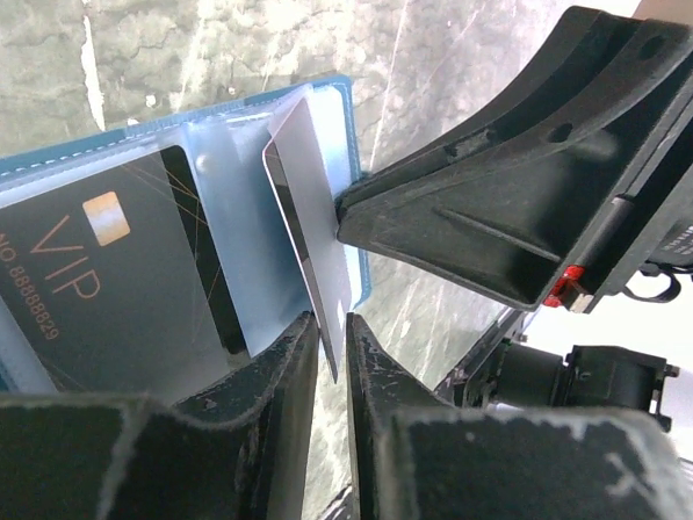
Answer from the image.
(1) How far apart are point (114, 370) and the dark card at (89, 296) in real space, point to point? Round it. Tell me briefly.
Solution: Best guess: 2 cm.
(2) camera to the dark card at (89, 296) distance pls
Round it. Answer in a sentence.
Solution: I'd say 11 cm.
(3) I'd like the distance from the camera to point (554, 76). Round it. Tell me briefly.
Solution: 17 cm, roughly.
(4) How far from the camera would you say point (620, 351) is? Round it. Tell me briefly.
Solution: Approximately 39 cm.
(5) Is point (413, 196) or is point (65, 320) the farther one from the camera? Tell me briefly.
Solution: Point (413, 196), by depth.
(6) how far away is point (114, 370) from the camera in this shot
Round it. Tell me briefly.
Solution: Depth: 11 cm.
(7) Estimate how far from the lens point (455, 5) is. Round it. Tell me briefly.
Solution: Roughly 27 cm.
